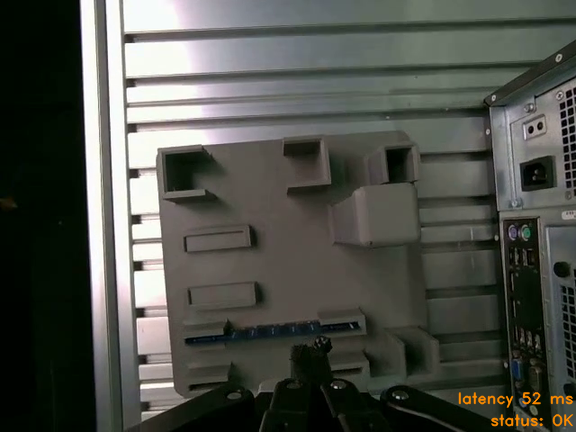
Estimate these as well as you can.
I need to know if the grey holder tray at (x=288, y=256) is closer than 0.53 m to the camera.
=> yes
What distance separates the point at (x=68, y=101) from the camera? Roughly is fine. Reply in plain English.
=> The distance from the camera to the point at (x=68, y=101) is 1.10 m.
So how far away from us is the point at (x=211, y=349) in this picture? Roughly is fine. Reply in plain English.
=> The distance between the lens and the point at (x=211, y=349) is 0.28 m.
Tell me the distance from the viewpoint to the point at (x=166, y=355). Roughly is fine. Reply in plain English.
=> The z-distance from the camera to the point at (x=166, y=355) is 0.30 m.
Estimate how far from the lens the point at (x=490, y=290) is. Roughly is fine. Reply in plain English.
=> The point at (x=490, y=290) has a depth from the camera of 0.31 m.
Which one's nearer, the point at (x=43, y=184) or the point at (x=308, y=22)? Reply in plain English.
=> Out of the point at (x=43, y=184) and the point at (x=308, y=22), closest to the camera is the point at (x=308, y=22).
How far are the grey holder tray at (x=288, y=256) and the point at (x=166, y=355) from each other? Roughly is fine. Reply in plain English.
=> The distance separating the grey holder tray at (x=288, y=256) and the point at (x=166, y=355) is roughly 0.13 m.
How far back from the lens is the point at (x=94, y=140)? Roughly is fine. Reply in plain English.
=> From the lens, the point at (x=94, y=140) is about 0.30 m away.
